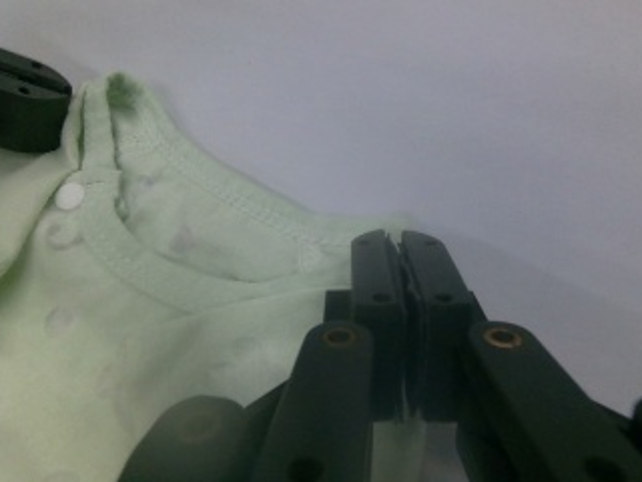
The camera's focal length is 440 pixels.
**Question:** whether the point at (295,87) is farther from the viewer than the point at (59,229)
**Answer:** Yep.

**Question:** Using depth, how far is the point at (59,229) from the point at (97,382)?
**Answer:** 4.3 centimeters.

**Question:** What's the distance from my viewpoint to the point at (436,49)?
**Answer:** 14.8 centimeters.

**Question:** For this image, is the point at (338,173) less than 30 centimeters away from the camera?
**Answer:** Yep.

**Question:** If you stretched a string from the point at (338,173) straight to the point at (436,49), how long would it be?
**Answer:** 6.0 centimeters.

